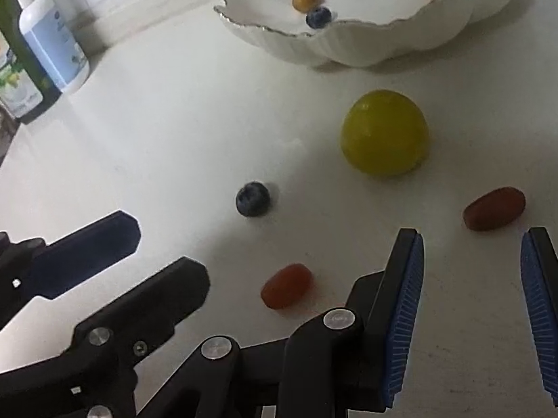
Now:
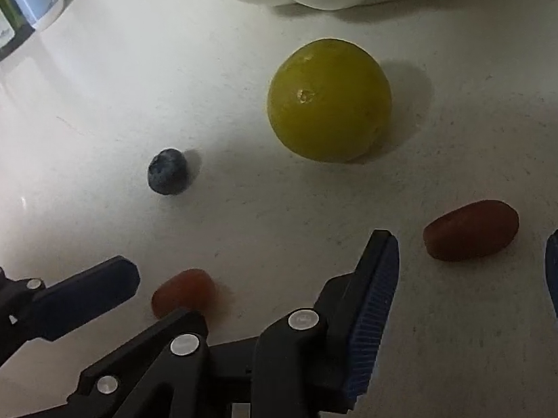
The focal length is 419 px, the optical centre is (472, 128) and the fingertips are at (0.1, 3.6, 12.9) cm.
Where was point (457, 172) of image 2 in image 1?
[480, 184]
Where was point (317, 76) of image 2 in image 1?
[377, 119]
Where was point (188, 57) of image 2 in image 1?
[244, 110]
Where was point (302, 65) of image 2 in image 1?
[364, 111]
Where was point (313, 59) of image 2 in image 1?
[371, 106]
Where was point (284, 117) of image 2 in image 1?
[357, 148]
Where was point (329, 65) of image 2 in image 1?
[384, 110]
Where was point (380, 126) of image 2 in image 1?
[422, 153]
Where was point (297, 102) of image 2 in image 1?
[367, 137]
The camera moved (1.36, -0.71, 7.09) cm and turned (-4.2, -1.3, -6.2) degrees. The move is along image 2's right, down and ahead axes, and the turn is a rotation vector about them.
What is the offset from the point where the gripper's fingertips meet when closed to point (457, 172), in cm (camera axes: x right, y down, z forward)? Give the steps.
Match in image 1: (480, 184)
Lens distortion: small
Without the rotation = (480, 184) rotated by (4.2, 1.3, 6.2) degrees = (485, 154)
Disparity in x = 485 - 457 = 28 px
Pixels from centre = 485 - 472 = 13 px
Depth = (focal length * move right - pixels from centre * move ahead) / disparity = (419 * 1.36 - 13 * 7.09) / 28 = (569.84 - 92.17) / 28 = 477.67 / 28 = 17.1 cm
Right of the camera = (x - centre x) * depth / focal length = (457 - 472) * 17.1 / 419 = -0.6 cm
Down from the camera = (y - centre y) * depth / focal length = (172 - 128) * 17.1 / 419 = 1.8 cm
Offset = (right, down, depth) - fingertips = (-0.6, 1.8, 17.1) - (0.1, 3.6, 12.9) = (-0.7, -1.8, 4.2) cm
Would the fingertips close on that exact spot? no
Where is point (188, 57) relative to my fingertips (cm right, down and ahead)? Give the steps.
Match in image 1: (244, 110)
Lens distortion: too large to triangulate
Depth ≈ 21.8 cm
Right of the camera ≈ -18.0 cm
Down from the camera ≈ -4.5 cm
Offset = (right, down, depth) - fingertips = (-18.0, -4.5, 21.8) - (0.1, 3.6, 12.9) = (-18.1, -8.1, 8.9) cm
Would the fingertips close on that exact spot? no
